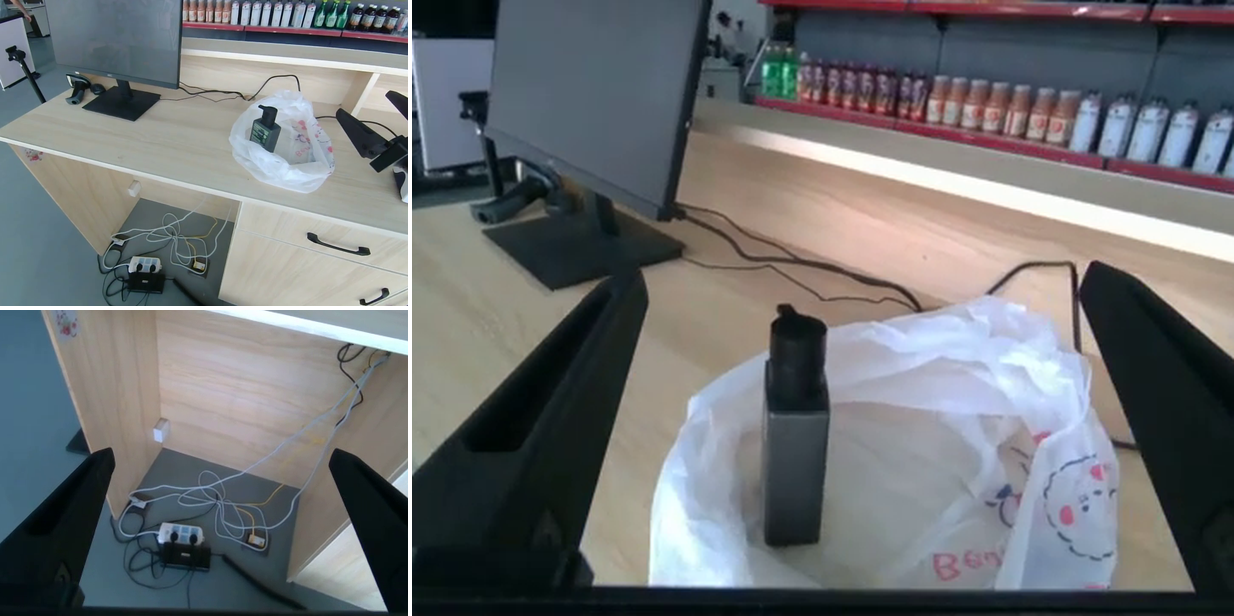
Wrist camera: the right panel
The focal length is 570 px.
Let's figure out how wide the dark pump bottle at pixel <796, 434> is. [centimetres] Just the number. 3.3
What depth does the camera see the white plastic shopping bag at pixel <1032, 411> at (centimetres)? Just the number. 39.5
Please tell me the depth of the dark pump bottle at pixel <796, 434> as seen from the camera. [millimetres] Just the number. 295
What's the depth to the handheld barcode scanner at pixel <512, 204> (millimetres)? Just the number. 785
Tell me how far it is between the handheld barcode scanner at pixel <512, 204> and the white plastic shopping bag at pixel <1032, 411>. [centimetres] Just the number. 73.2
